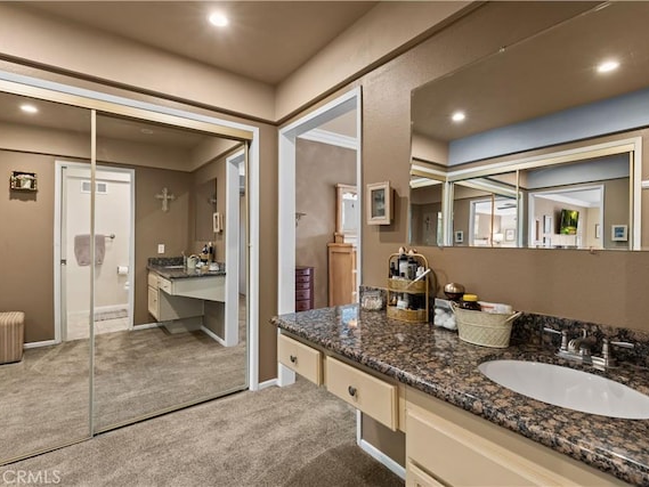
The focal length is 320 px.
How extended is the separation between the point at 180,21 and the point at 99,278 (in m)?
1.94

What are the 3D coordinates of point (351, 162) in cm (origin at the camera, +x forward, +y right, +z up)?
(484, 42, 122)

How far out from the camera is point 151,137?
8.40 feet

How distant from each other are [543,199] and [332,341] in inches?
41.3

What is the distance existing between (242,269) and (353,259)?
1989mm

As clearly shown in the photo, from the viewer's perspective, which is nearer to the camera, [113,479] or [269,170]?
[113,479]

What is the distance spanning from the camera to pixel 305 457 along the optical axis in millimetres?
1947

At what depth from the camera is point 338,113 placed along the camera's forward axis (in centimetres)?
247

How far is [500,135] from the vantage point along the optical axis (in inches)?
56.9

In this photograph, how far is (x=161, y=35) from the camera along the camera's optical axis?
2.22m

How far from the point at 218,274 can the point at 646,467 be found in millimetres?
2869

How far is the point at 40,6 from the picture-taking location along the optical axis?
194 cm

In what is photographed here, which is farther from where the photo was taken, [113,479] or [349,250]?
[349,250]

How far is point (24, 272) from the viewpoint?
8.67 ft

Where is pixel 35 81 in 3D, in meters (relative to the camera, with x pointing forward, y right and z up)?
(2.01, -1.74, 0.98)

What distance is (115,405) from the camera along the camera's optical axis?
245 cm

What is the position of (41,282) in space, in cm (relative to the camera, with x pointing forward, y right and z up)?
(272, -232, -32)

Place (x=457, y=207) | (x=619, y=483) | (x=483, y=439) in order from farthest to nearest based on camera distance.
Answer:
1. (x=457, y=207)
2. (x=483, y=439)
3. (x=619, y=483)

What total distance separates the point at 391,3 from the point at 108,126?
2.06 metres

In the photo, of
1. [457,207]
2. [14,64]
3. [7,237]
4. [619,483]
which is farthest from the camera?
[7,237]

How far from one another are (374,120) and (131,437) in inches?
103

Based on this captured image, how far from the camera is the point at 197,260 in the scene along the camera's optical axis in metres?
2.88

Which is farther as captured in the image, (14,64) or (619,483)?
(14,64)
